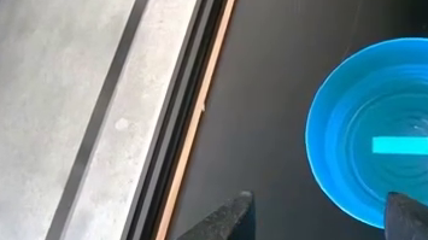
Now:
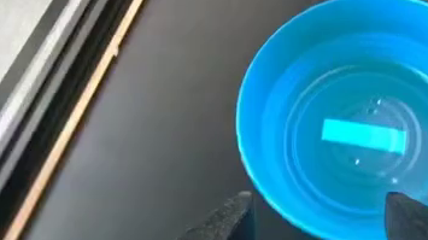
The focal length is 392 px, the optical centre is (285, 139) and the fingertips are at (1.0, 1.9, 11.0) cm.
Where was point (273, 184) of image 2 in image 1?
[337, 189]
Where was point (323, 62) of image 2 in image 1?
[366, 92]
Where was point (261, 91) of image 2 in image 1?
[321, 122]
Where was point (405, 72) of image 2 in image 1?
out of view
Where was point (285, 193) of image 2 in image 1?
[349, 195]
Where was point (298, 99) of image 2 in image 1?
[350, 122]
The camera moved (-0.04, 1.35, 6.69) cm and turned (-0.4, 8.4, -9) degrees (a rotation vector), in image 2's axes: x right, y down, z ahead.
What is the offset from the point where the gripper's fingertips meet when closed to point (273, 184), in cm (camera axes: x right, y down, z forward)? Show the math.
Same point in image 1: (337, 189)
Lens distortion: small
With the camera's turn undone = (337, 189) rotated by (0.4, -8.4, 9) degrees = (271, 189)
Shift in y = 189 - 184 = 5 px, too small to triangulate
Depth by eye: about 18.5 cm
Right of the camera = (x - centre x) * depth / focal length = (273 - 285) * 18.5 / 392 = -0.6 cm
Down from the camera = (y - centre y) * depth / focal length = (184 - 139) * 18.5 / 392 = 2.1 cm
Offset = (right, down, depth) - fingertips = (-0.6, 2.1, 18.5) - (1.0, 1.9, 11.0) = (-1.6, 0.2, 7.5) cm
Between the fingers? no
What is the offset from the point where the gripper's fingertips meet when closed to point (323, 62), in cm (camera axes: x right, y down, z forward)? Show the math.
Same point in image 1: (366, 92)
Lens distortion: small
With the camera's turn undone = (366, 92) rotated by (0.4, -8.4, 9) degrees = (314, 99)
Shift in y = 99 - 62 = 37 px
Pixels from centre = 99 - 139 = -40 px
Depth = (focal length * move down - pixels from centre * move ahead) / shift = (392 * 1.35 - (-40) * 6.69) / 37 = (529.2 - (-267.6)) / 37 = 796.8 / 37 = 21.5 cm
Right of the camera = (x - centre x) * depth / focal length = (323 - 285) * 21.5 / 392 = 2.1 cm
Down from the camera = (y - centre y) * depth / focal length = (62 - 139) * 21.5 / 392 = -4.2 cm
Offset = (right, down, depth) - fingertips = (2.1, -4.2, 21.5) - (1.0, 1.9, 11.0) = (1.1, -6.1, 10.5) cm
Between the fingers? no
